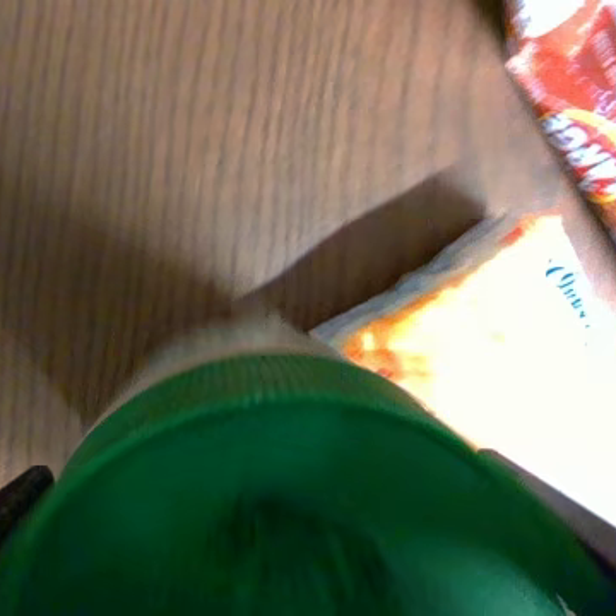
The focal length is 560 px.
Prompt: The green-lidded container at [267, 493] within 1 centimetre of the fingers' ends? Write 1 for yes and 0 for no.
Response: 0

